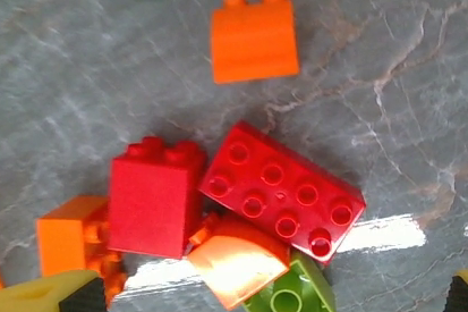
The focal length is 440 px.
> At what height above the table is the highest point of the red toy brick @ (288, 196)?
2.4 cm
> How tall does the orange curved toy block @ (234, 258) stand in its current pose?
3.2 cm
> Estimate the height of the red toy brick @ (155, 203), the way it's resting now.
3.1 cm
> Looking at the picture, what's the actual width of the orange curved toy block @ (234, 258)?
3.0 cm
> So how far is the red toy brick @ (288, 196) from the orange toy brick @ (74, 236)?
8.9 cm
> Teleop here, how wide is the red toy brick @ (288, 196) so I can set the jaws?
3.4 cm
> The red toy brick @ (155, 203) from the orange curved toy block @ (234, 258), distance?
3.7 cm
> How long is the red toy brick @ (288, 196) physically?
6.1 cm
